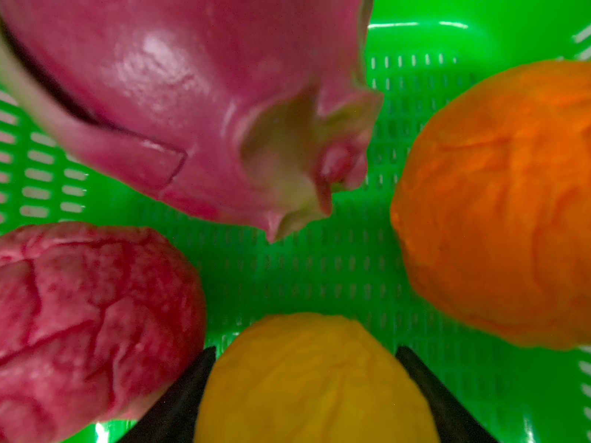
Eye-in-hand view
Of point (x=287, y=375) and point (x=226, y=335), the one sitting further away is point (x=226, y=335).
From the lens, point (x=267, y=281) is about 5 in away.
The distance from the camera to point (x=548, y=366) is 4 in.
The depth of point (x=560, y=396) is 4 in.
A straight line from point (x=74, y=321) to point (x=437, y=425) would be 4 in long.
A string stretched from point (x=226, y=335) to point (x=548, y=366) would measure 5 in.
